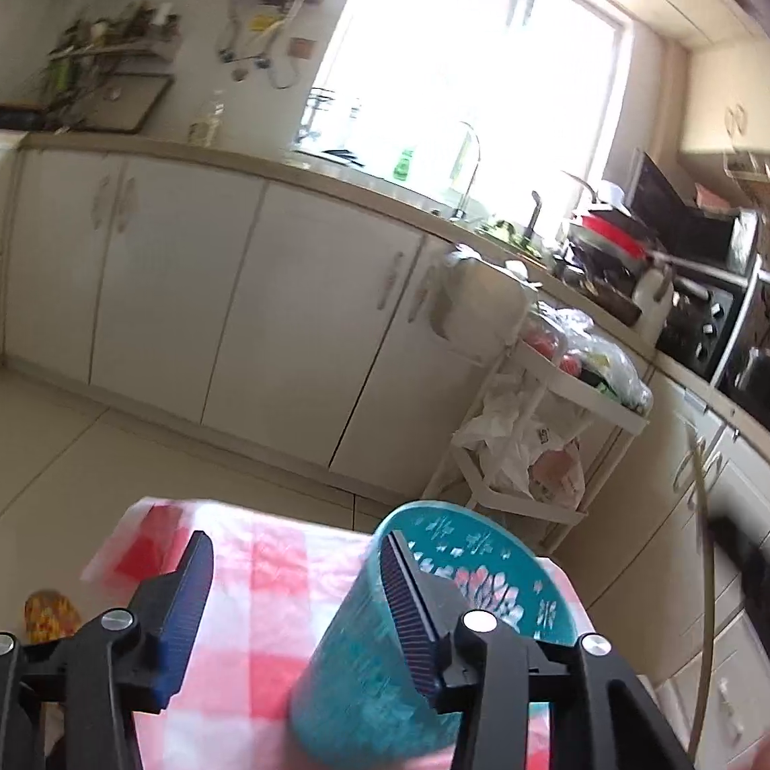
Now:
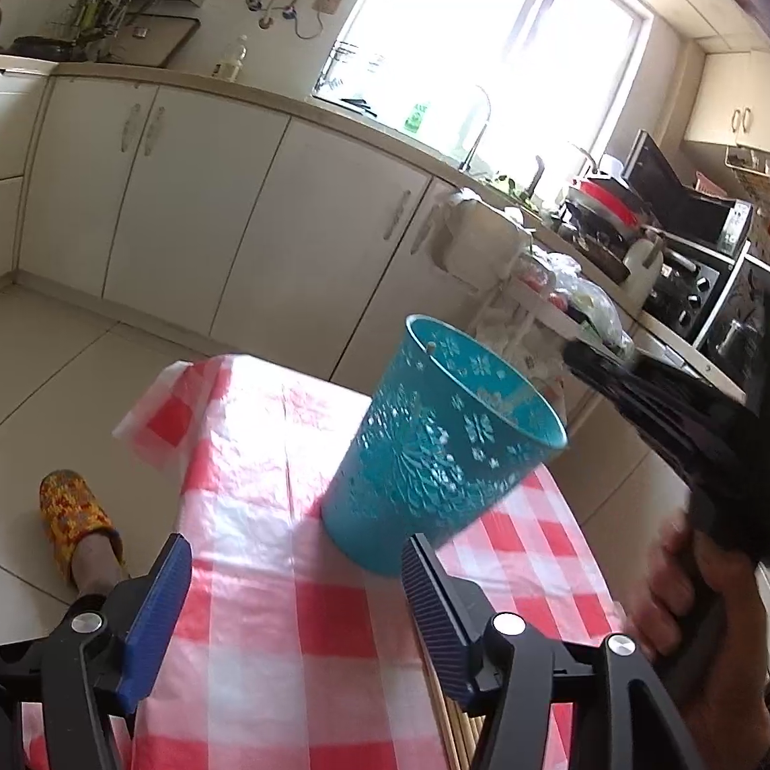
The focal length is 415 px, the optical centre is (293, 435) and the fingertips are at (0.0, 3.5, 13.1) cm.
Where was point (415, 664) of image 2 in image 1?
out of view
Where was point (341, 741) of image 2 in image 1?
out of view
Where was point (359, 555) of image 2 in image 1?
[329, 759]
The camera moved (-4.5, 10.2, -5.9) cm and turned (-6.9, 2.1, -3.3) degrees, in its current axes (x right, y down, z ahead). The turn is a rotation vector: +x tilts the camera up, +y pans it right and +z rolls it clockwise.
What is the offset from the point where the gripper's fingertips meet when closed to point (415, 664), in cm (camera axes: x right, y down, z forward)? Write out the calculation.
In image 1: out of view, so can't triangulate
Estimated depth ≈ 24.5 cm
Right of the camera ≈ 8.4 cm
Down from the camera ≈ 15.7 cm
Offset = (right, down, depth) - fingertips = (8.4, 15.7, 24.5) - (0.0, 3.5, 13.1) = (8.4, 12.2, 11.4) cm
If I closed now, would that point be between the fingertips? no
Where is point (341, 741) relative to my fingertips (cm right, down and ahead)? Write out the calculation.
In image 1: out of view, so can't triangulate
Estimated depth ≈ 18.6 cm
Right of the camera ≈ 2.7 cm
Down from the camera ≈ 17.2 cm
Offset = (right, down, depth) - fingertips = (2.7, 17.2, 18.6) - (0.0, 3.5, 13.1) = (2.7, 13.7, 5.5) cm
If I closed now, would that point be between the fingertips? no
